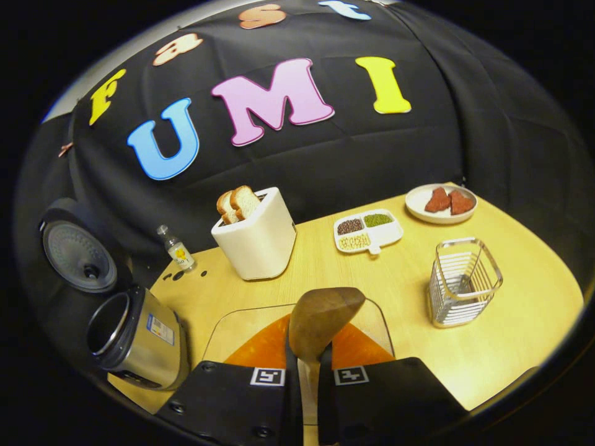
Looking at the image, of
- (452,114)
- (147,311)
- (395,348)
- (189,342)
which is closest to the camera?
(395,348)

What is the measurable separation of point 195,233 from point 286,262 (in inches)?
18.98

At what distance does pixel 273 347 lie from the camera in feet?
0.287

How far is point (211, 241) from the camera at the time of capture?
750 mm

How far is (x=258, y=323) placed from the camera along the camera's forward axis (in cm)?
31.8

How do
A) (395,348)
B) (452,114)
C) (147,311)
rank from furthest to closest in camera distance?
(452,114) > (147,311) > (395,348)

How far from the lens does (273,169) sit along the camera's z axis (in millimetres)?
638

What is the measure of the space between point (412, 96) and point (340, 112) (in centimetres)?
33.0

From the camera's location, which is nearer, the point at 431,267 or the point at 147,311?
the point at 147,311

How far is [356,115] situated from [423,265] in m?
0.566

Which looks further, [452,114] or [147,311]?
[452,114]

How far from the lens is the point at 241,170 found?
631 mm

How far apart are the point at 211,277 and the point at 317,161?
1.725 ft

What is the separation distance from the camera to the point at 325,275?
39.1 cm

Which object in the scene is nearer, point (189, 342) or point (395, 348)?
point (395, 348)

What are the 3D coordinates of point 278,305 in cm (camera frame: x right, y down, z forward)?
(-3.8, 17.8, 35.2)

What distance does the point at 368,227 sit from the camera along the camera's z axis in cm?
47.2

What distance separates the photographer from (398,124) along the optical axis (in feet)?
1.892

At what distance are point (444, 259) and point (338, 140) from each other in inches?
20.86

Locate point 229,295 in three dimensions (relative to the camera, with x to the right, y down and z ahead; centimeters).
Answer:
(-16.4, 19.2, 42.4)

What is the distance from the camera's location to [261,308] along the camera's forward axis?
1.166ft

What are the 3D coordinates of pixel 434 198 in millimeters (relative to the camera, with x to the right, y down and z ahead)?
(395, -83, 474)

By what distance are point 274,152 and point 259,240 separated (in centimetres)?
37.7
